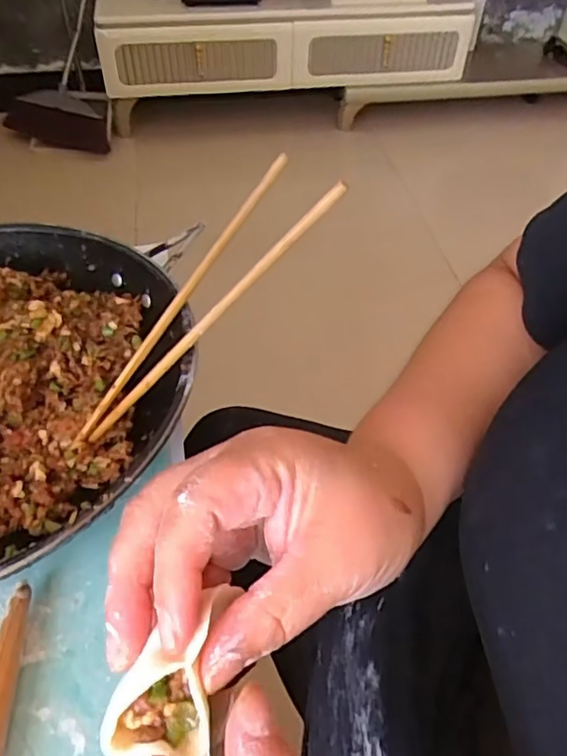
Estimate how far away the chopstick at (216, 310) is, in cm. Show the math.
Opposite edges: (87, 441), (344, 185)
Real span ~ 23.3 cm
Span in the image = sqrt((344 - 87)**2 + (441 - 185)**2) = 363 px
Focal length ~ 580 px
Depth = focal length * real span / span in the image = 580 * 23.3 / 363 = 37.2 cm
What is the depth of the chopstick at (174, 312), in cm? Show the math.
Opposite edges: (284, 157), (74, 446)
Real span ~ 25.2 cm
Span in the image = sqrt((284 - 74)**2 + (446 - 157)**2) = 357 px
Depth = focal length * real span / span in the image = 580 * 25.2 / 357 = 40.9 cm
